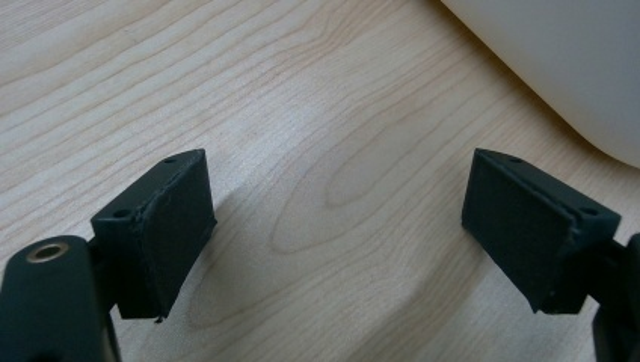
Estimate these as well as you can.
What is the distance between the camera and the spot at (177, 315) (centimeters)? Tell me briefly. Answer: Along the camera's viewing axis, the spot at (177, 315) is 9.4 centimeters out.
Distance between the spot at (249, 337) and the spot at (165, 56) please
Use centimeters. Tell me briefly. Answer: Measured point to point, the spot at (249, 337) and the spot at (165, 56) are 10.9 centimeters apart.
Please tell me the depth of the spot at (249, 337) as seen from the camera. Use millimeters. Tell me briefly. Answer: Looking through the camera, the spot at (249, 337) is about 92 millimeters away.
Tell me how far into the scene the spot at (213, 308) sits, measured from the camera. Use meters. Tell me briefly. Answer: The distance from the camera to the spot at (213, 308) is 0.095 meters.
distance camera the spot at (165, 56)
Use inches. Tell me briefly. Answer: Seen from the camera, the spot at (165, 56) lies at a depth of 5.1 inches.
